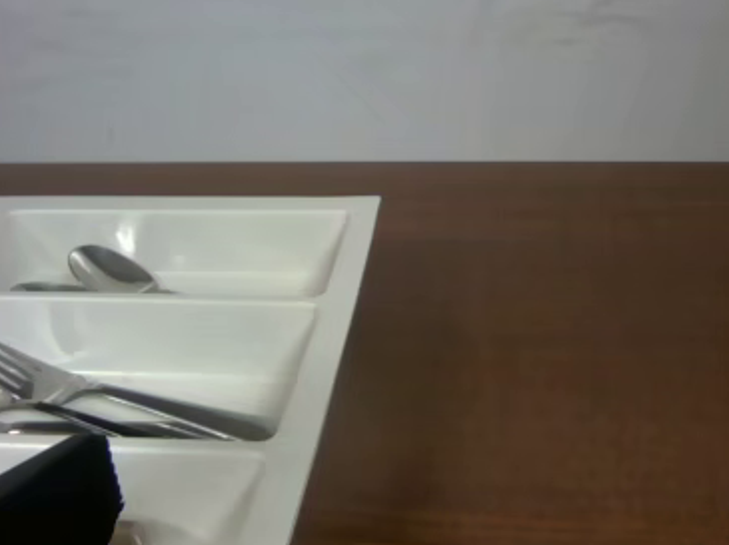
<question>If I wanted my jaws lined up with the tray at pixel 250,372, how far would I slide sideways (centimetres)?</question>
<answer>9.4 centimetres left, more or less.</answer>
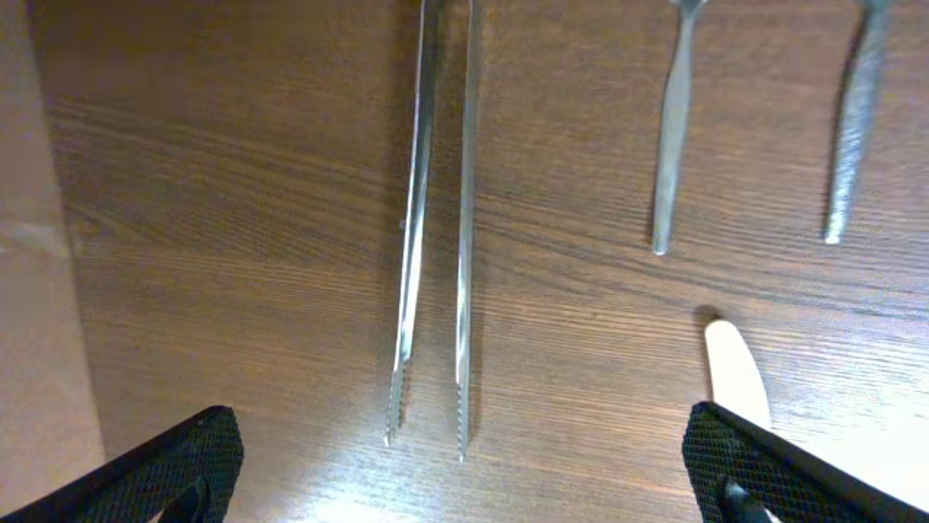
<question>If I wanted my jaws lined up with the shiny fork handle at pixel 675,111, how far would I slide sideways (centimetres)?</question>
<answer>8.9 centimetres right, more or less.</answer>
